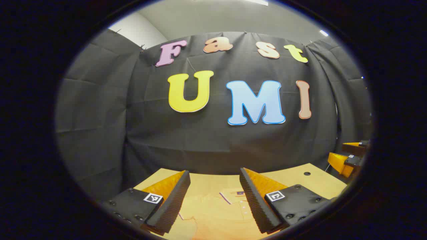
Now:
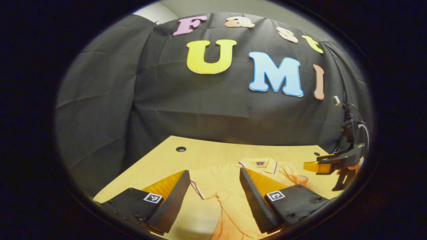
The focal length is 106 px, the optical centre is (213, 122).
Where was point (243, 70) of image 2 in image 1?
[221, 104]
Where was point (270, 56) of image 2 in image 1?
[248, 83]
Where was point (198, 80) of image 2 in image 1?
[181, 117]
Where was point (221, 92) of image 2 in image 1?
[202, 129]
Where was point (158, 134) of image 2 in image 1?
[150, 166]
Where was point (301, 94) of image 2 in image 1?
[282, 120]
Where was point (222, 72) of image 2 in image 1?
[201, 110]
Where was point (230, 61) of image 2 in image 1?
[208, 97]
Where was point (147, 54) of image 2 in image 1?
[135, 88]
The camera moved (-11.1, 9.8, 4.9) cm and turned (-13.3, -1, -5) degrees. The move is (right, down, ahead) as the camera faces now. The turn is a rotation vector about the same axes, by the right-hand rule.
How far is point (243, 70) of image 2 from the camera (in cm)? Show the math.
Same point in image 1: (221, 104)
Lens distortion: too large to triangulate
Estimated depth: about 59.9 cm
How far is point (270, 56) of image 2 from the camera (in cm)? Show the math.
Same point in image 1: (248, 83)
Lens distortion: too large to triangulate
Estimated depth: about 53.3 cm
